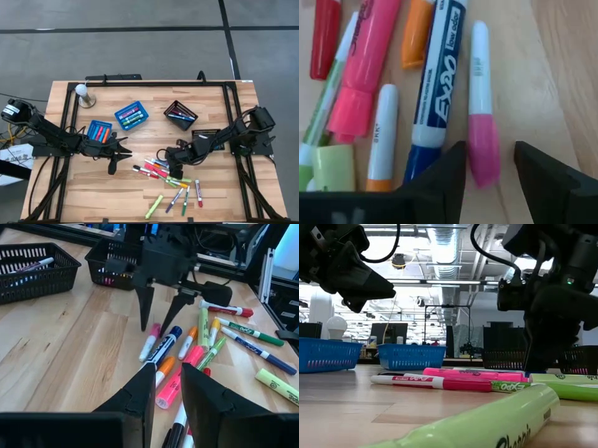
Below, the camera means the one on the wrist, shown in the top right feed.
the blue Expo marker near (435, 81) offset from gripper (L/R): Left by 2.8 cm.
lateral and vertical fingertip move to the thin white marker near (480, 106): Left by 0.6 cm, up by 2.3 cm.
